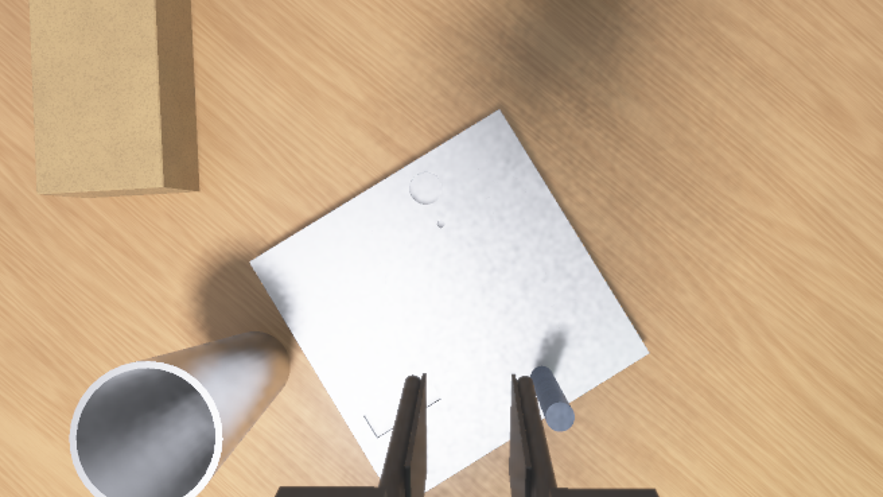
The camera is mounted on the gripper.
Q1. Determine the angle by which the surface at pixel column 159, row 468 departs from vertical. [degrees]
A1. 5

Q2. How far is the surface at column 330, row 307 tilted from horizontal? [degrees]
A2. 0

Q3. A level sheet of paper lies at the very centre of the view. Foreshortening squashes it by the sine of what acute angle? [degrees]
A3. 86

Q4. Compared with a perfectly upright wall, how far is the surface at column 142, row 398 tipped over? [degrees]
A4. 5

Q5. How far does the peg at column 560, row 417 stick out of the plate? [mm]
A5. 66

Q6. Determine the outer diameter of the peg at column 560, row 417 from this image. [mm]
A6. 15

